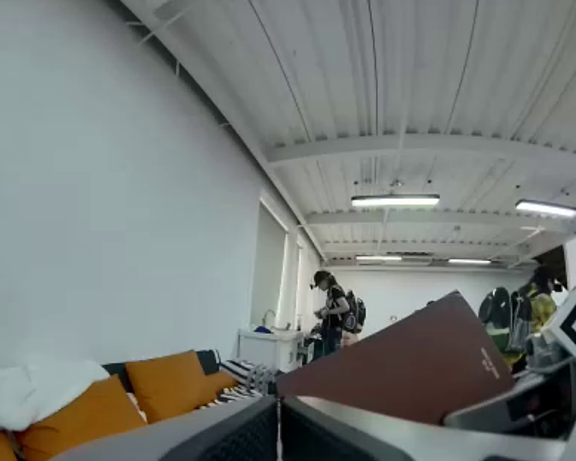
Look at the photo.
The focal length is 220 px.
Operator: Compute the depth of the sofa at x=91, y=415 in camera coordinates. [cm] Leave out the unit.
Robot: 44.5
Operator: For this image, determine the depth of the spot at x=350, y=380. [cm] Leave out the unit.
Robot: 18.5
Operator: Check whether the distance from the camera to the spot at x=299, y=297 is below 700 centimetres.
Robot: Yes.
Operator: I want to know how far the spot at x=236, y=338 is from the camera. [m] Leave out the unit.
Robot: 1.981
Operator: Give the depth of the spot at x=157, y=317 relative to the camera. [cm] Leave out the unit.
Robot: 117.2
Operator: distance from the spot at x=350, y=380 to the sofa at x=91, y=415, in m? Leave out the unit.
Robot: 0.956
